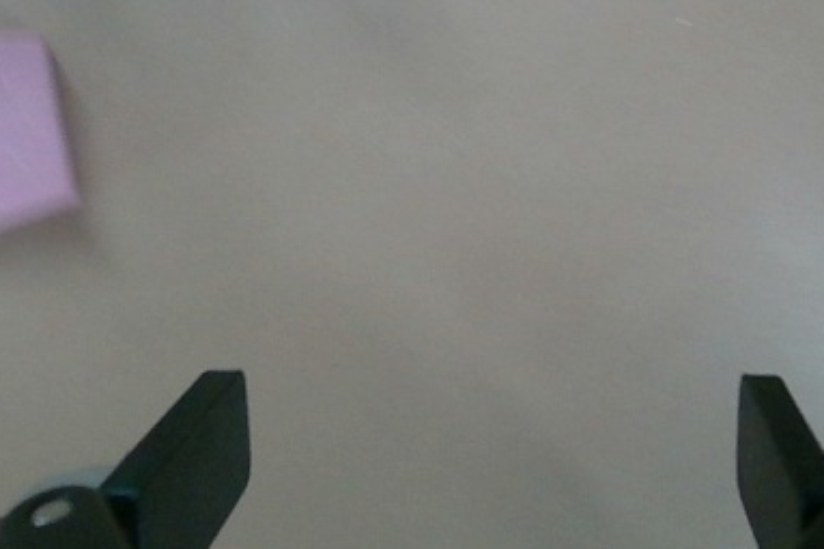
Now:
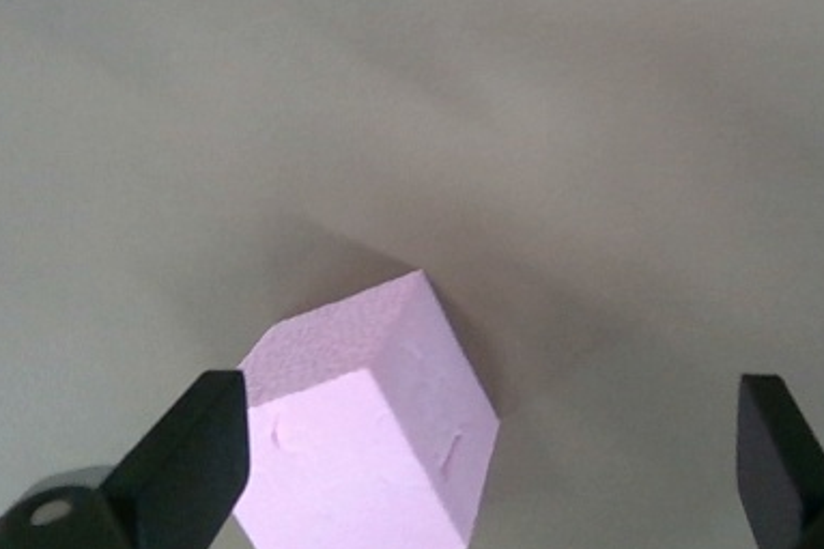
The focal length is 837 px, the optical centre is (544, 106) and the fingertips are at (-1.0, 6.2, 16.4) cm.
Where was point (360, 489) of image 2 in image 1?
out of view
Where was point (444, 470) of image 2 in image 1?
out of view
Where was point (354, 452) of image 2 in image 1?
out of view
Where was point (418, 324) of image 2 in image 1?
[14, 58]
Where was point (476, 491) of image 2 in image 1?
[14, 210]
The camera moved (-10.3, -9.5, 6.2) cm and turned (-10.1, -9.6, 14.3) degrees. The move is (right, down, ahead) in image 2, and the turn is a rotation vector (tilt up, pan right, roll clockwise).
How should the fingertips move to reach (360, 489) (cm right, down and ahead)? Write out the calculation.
Match in image 1: out of view, so can't triangulate
Depth by eye ≈ 22.7 cm
Right of the camera = (x − centre x) × depth ÷ focal length = (360 − 544) × 22.7 ÷ 837 = -5.0 cm
Down from the camera = (y − centre y) × depth ÷ focal length = (489 − 106) × 22.7 ÷ 837 = 10.4 cm
Offset = (right, down, depth) − fingertips = (-5.0, 10.4, 22.7) − (-1.0, 6.2, 16.4) = (-4.0, 4.2, 6.3) cm
Between the fingers? no
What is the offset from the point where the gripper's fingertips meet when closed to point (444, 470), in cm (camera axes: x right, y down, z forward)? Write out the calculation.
Match in image 1: out of view, so can't triangulate
Depth by eye ≈ 23.4 cm
Right of the camera = (x − centre x) × depth ÷ focal length = (444 − 544) × 23.4 ÷ 837 = -2.8 cm
Down from the camera = (y − centre y) × depth ÷ focal length = (470 − 106) × 23.4 ÷ 837 = 10.2 cm
Offset = (right, down, depth) − fingertips = (-2.8, 10.2, 23.4) − (-1.0, 6.2, 16.4) = (-1.8, 4.0, 7.0) cm
Between the fingers? no
